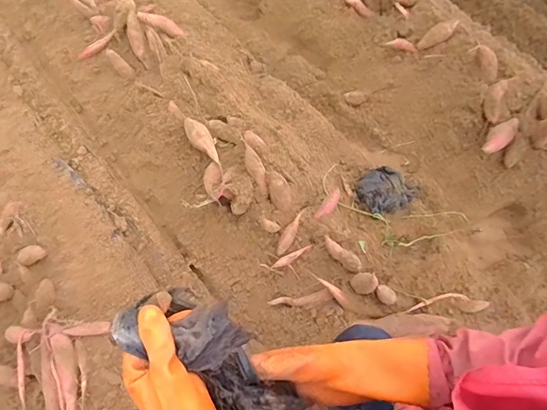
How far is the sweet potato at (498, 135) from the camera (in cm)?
161.0
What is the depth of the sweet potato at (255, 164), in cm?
148.6
